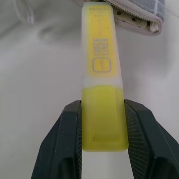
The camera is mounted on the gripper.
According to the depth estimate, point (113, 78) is 9.7 cm from the camera.
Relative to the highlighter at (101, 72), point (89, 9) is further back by 2.5 cm.
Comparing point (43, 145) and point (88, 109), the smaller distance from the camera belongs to point (43, 145).
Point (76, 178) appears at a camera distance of 6.2 cm.
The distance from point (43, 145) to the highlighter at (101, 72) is 5.4 cm.
